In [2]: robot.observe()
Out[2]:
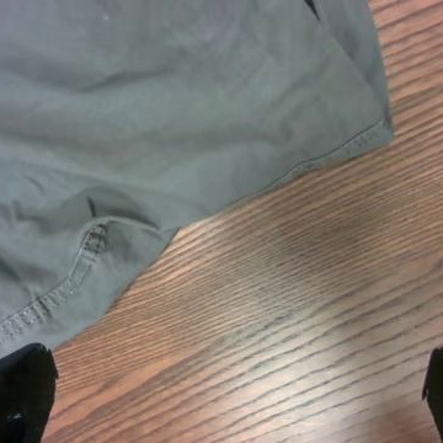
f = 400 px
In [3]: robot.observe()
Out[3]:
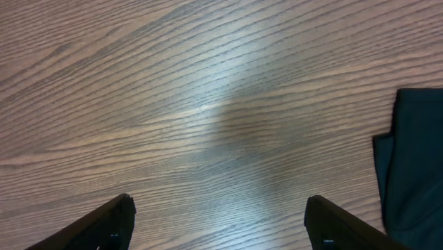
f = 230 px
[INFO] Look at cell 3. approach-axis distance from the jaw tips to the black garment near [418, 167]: 0.147 meters
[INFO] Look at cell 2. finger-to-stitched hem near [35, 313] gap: 0.226 meters
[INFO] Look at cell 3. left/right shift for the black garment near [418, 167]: right by 0.234 meters
